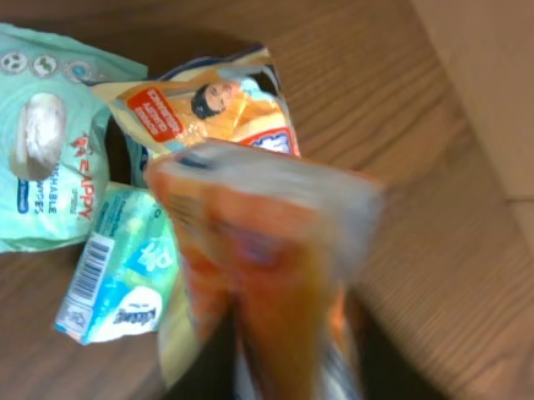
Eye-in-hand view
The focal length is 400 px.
Which of the two gets the smaller horizontal pixel coordinate, the green pack at pixel (26, 215) or the red label at pixel (148, 104)? the green pack
Counting sideways only, which of the green pack at pixel (26, 215) or the red label at pixel (148, 104) sits farther from the right side of the frame? the green pack
Taking the top-left corner as the origin, which would have the minimum y pixel coordinate, the green pack at pixel (26, 215) or the red label at pixel (148, 104)? the red label
